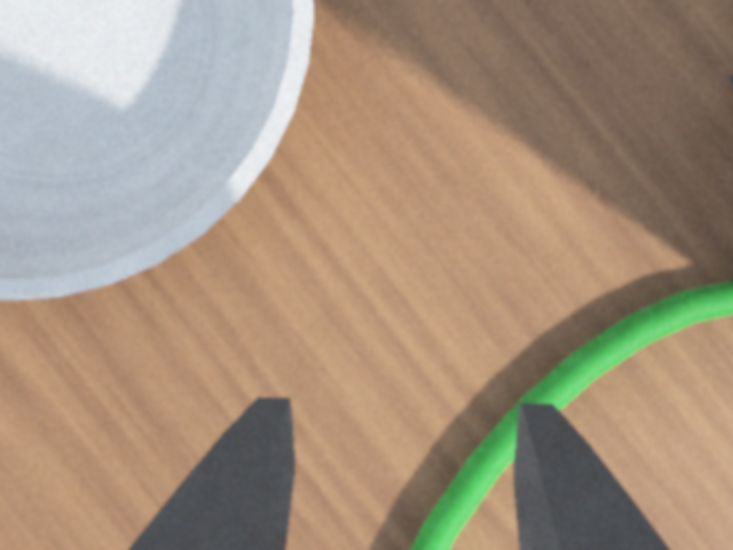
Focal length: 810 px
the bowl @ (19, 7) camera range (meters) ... 0.138
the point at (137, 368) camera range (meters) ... 0.146
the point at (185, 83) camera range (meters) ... 0.139
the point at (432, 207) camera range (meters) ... 0.145
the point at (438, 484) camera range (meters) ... 0.148
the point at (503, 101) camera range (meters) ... 0.144
